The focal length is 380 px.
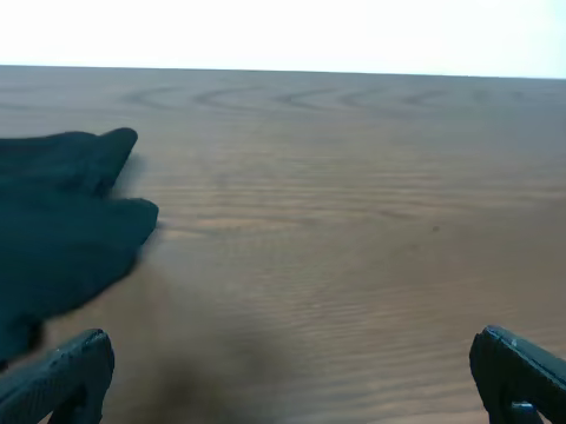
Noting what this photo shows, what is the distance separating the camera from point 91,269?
0.24 metres

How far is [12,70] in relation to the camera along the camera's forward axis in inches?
19.95

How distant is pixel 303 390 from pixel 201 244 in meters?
0.14

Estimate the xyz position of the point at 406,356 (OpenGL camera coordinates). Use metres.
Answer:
(0.084, -0.099, -0.258)

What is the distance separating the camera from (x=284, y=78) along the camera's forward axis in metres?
0.58

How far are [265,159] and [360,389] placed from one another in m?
0.25

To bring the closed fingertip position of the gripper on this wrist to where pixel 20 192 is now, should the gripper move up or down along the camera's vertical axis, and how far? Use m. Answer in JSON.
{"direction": "up", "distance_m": 0.046}

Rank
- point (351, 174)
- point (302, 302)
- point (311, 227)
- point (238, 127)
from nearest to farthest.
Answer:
point (302, 302) → point (311, 227) → point (351, 174) → point (238, 127)

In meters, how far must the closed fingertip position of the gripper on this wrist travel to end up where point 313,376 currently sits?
0.16

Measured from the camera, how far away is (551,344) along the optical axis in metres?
0.28

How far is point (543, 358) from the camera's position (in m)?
0.07

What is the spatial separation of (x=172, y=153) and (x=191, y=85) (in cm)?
17.0

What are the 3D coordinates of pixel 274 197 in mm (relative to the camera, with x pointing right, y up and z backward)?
(-8, 14, -369)

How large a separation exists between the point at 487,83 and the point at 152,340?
0.69 meters

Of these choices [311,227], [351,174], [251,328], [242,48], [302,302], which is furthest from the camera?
[242,48]

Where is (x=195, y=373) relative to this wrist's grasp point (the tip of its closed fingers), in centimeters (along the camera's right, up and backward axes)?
(-5.5, -6.5, -14.0)

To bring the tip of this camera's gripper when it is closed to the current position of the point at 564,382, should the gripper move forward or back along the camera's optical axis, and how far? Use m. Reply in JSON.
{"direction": "back", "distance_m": 0.032}

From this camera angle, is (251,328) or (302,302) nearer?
(251,328)

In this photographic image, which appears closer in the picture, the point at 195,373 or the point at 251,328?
the point at 195,373

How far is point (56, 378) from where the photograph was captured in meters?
0.08

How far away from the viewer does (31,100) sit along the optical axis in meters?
0.45

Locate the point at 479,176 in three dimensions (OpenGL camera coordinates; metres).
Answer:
(0.229, 0.042, -0.438)

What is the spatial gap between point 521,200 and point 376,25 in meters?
0.36

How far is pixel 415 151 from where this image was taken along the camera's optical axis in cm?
46.3

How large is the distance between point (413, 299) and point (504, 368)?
0.23m

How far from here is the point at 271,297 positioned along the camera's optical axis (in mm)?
283

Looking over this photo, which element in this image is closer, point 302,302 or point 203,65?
point 302,302
